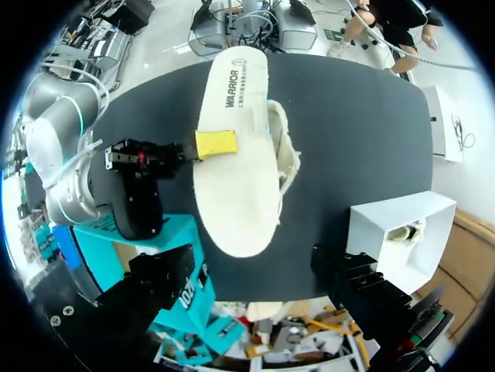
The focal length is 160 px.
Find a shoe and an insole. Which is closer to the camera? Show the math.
Shoe: at (288, 151), depth ≈ 24.7 cm
Insole: at (236, 155), depth ≈ 15.3 cm
Comparison: 15.3 < 24.7
Closer to the camera: insole
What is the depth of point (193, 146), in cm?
13.3
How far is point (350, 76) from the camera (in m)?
0.273
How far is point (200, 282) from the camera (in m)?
0.344
